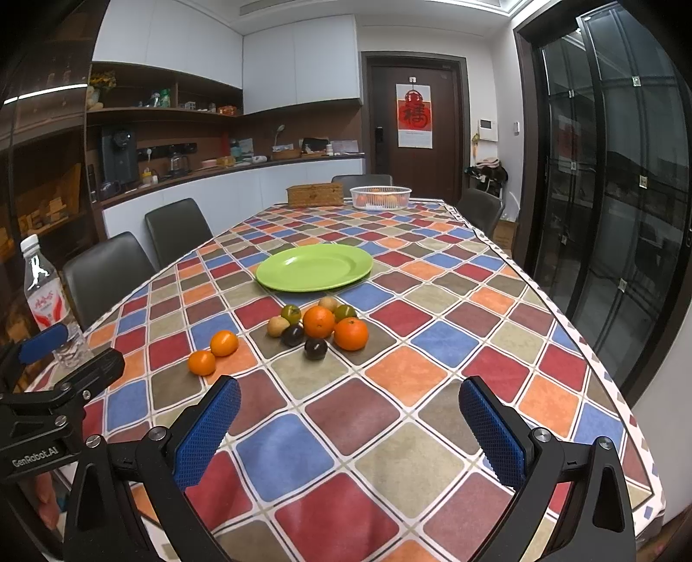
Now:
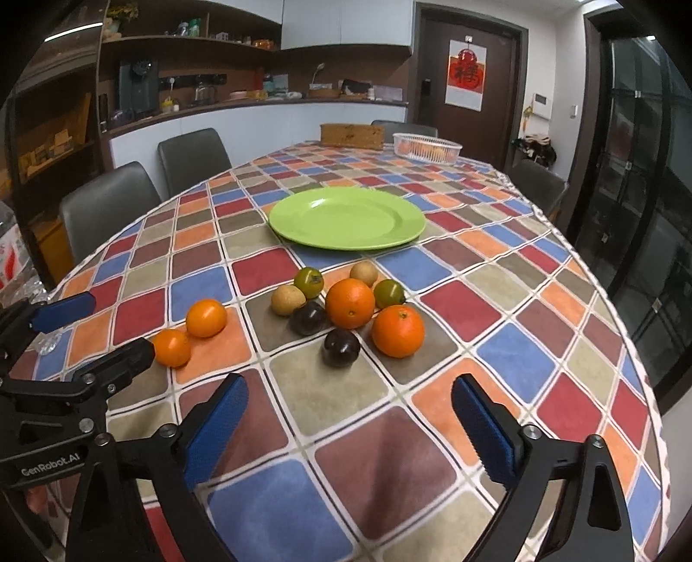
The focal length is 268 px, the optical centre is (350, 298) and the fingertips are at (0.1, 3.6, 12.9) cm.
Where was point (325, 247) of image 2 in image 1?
[300, 290]
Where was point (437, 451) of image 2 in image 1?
[384, 399]
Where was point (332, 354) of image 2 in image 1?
[309, 352]
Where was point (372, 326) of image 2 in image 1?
[334, 334]
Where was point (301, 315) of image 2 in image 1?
[287, 334]
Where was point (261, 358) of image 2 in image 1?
[264, 363]
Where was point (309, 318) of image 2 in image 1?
[293, 334]
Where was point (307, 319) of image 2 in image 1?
[291, 335]
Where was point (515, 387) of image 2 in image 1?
[442, 359]
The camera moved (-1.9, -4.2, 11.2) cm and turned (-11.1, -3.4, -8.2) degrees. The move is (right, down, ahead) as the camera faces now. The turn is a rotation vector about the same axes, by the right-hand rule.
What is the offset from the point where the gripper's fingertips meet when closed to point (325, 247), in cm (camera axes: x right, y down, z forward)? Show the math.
Match in image 1: (300, 290)
Lens distortion: too large to triangulate
Depth ~ 28.4 cm
Right of the camera = (x - centre x) * depth / focal length = (325 - 350) * 28.4 / 268 = -2.6 cm
Down from the camera = (y - centre y) * depth / focal length = (247 - 298) * 28.4 / 268 = -5.4 cm
Offset = (right, down, depth) - fingertips = (-2.6, -5.4, 28.4) - (0.1, 3.6, 12.9) = (-2.7, -9.0, 15.5) cm
Between the fingers? no
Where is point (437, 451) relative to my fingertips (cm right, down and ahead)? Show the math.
Match in image 1: (384, 399)
Lens distortion: too large to triangulate
Depth ~ 14.2 cm
Right of the camera ~ 5.5 cm
Down from the camera ~ 9.6 cm
Offset = (right, down, depth) - fingertips = (5.5, 9.6, 14.2) - (0.1, 3.6, 12.9) = (5.4, 6.0, 1.3) cm
Between the fingers? no
